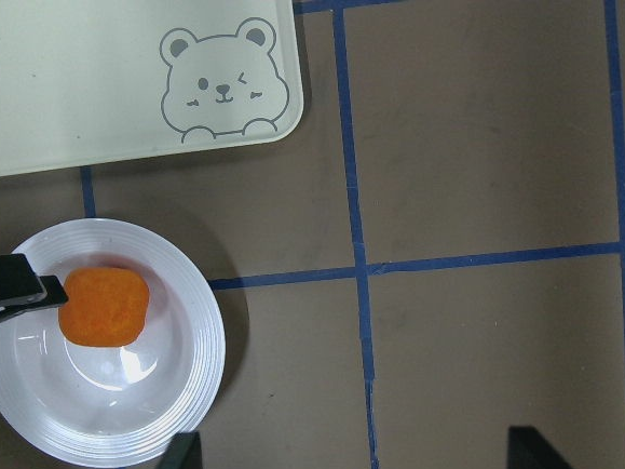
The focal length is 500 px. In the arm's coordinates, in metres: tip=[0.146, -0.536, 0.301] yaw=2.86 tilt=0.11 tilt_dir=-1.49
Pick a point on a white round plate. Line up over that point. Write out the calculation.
White round plate: at (94, 405)
Going straight down, the gripper lands at: (341, 319)
Offset right in the picture ~ -0.234 m
Offset up in the picture ~ -0.077 m
Picture right, in the arm's axes = (cos(yaw), sin(yaw)) = (cos(2.86), sin(2.86)) = (-0.961, 0.278)
Picture up, in the arm's axes = (-sin(yaw), cos(yaw)) = (-0.278, -0.961)
Move = offset right * picture right + offset up * picture up = -0.234 * (-0.961, 0.278) + (-0.077) * (-0.278, -0.961) = (0.246, 0.009) m
Target = tip + move = (0.146, -0.536) + (0.246, 0.009) = (0.392, -0.527) m
Length of the move = sqrt(0.246**2 + 0.009**2) = 0.246 m
Lined up already (within 0.02 m)? 0.246 >= 0.02, so no
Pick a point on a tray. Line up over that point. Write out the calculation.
Tray: at (80, 83)
Going straight down, the gripper lands at: (341, 319)
Offset right in the picture ~ -0.234 m
Offset up in the picture ~ 0.221 m
Picture right, in the arm's axes = (cos(yaw), sin(yaw)) = (cos(2.86), sin(2.86)) = (-0.961, 0.278)
Picture up, in the arm's axes = (-sin(yaw), cos(yaw)) = (-0.278, -0.961)
Move = offset right * picture right + offset up * picture up = -0.234 * (-0.961, 0.278) + 0.221 * (-0.278, -0.961) = (0.163, -0.277) m
Target = tip + move = (0.146, -0.536) + (0.163, -0.277) = (0.309, -0.813) m
Length of the move = sqrt(0.163**2 + (-0.277)**2) = 0.321 m
Lined up already (within 0.02 m)? 0.321 >= 0.02, so no
